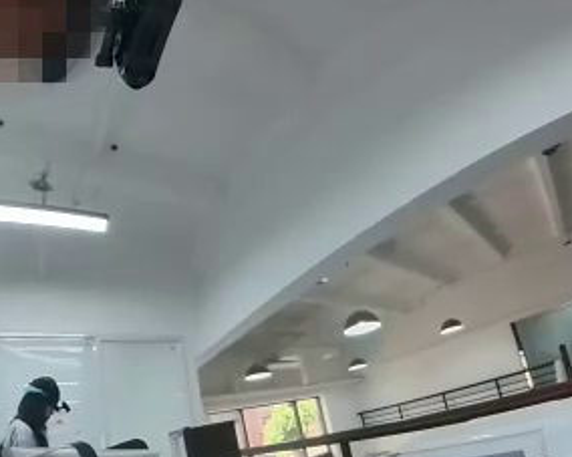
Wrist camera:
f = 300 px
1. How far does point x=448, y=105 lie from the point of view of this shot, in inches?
72.0 inches
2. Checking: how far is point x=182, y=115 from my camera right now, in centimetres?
311.0 centimetres
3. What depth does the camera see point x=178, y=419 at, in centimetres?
320.6 centimetres
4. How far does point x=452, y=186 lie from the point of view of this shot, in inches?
67.5 inches
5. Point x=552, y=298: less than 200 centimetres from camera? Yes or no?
no
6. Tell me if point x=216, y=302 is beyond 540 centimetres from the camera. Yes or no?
no
